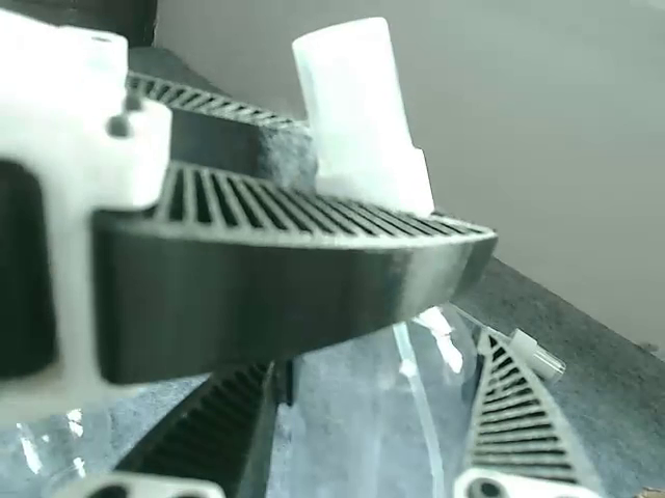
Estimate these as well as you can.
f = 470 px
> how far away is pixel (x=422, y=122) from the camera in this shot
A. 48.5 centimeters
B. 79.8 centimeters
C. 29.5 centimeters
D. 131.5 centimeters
A
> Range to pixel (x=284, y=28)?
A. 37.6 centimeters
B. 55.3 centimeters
B
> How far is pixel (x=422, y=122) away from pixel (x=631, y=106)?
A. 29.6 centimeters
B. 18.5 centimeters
B
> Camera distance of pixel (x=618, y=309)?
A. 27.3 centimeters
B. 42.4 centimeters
B
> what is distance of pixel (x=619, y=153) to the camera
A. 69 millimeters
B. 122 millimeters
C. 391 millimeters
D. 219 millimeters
C
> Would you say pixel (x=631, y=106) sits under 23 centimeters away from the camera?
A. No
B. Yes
A
